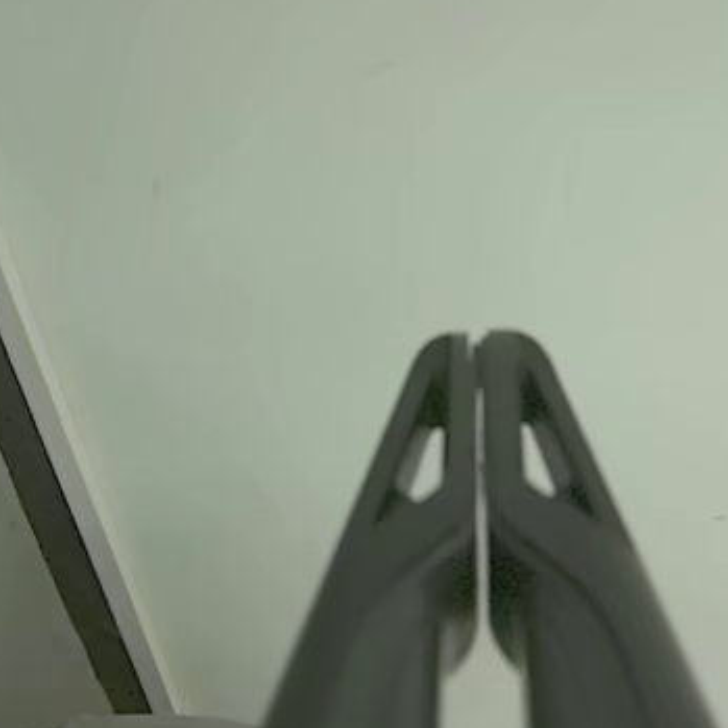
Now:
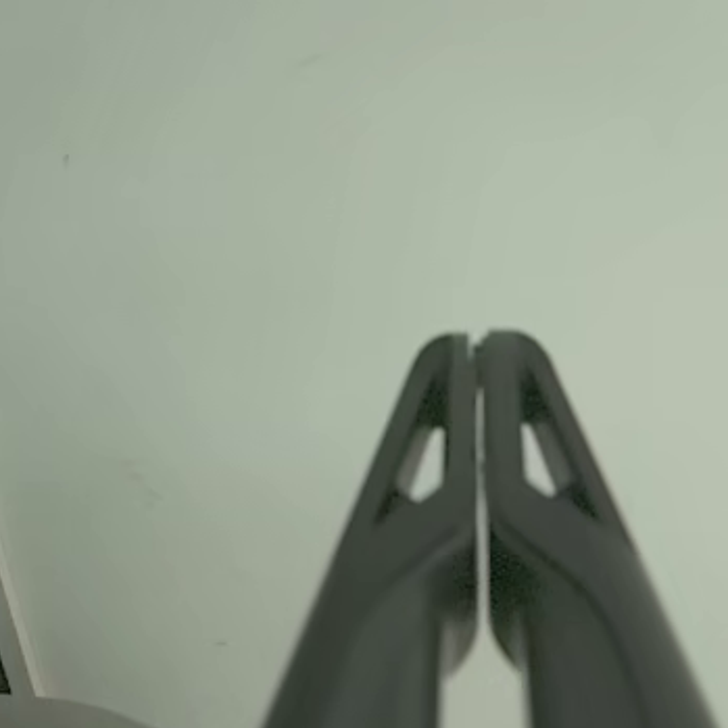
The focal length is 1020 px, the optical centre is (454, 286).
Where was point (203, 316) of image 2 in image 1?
[298, 330]
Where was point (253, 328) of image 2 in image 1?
[348, 337]
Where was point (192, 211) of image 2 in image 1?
[278, 229]
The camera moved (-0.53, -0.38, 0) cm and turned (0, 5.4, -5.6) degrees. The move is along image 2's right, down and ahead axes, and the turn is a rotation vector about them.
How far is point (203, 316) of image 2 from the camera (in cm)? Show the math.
Match in image 1: (298, 330)
Lens distortion: small
Corrected for the turn = (298, 330) rotated by (0, -5.4, 5.6) degrees = (194, 310)
Parallax in x = 194 - 203 = -9 px, too small to triangulate
Estimated depth ~ 75.7 cm
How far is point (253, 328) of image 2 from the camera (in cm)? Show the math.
Match in image 1: (348, 337)
Lens distortion: small
Corrected for the turn = (348, 337) rotated by (0, -5.4, 5.6) degrees = (245, 322)
Parallax in x = 245 - 253 = -8 px, too small to triangulate
Estimated depth ~ 76.1 cm
